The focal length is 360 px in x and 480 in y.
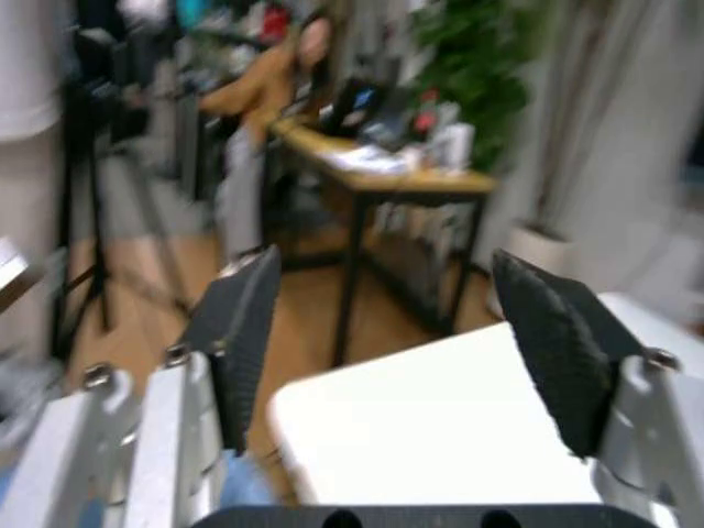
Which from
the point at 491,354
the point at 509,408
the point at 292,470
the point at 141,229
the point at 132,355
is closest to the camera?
the point at 292,470

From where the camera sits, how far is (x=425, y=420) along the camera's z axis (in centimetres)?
37.4

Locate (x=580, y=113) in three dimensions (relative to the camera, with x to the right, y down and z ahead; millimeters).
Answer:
(1350, -662, 2070)

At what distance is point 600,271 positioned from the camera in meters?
2.07

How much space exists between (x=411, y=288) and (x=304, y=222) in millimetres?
1070

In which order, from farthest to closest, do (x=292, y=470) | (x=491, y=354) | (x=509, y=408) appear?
1. (x=491, y=354)
2. (x=509, y=408)
3. (x=292, y=470)

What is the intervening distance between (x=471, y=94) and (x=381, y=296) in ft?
3.40

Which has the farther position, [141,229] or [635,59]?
[141,229]

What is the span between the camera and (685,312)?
1.77 m

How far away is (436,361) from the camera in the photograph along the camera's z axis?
0.46 metres

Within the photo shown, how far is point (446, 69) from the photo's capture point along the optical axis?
7.125ft

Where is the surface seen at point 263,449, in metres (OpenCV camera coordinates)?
(-0.312, 0.498, 1.270)

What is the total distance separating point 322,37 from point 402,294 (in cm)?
111.3

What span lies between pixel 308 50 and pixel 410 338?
119.7 cm

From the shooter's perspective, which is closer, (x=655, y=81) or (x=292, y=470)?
(x=292, y=470)

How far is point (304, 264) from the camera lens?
2.32 m

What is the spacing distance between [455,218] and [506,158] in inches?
20.18

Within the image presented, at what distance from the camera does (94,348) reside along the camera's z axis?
144.6cm

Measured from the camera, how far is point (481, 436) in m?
0.37

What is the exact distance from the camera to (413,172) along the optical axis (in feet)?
4.77

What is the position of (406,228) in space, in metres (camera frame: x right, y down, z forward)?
(0.350, -0.169, 2.208)

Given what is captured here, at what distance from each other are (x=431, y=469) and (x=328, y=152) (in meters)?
1.18

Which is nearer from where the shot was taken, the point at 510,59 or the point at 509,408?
the point at 509,408
